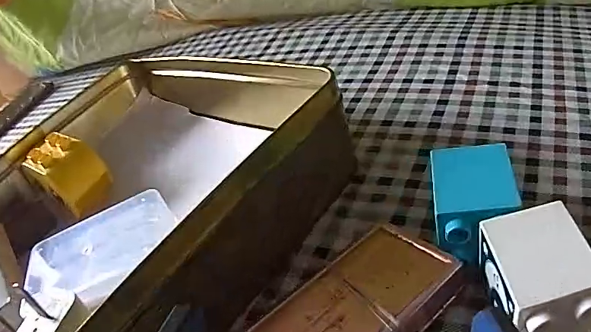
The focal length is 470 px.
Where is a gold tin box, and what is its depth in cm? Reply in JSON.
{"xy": [256, 154], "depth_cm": 17.5}
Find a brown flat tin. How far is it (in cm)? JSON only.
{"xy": [355, 314], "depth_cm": 15.2}
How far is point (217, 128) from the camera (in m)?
0.290
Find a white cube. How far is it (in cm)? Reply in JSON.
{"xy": [545, 268], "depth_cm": 13.1}
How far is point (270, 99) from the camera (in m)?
0.255
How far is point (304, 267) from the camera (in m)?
0.197
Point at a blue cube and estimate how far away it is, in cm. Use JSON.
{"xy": [472, 192], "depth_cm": 16.4}
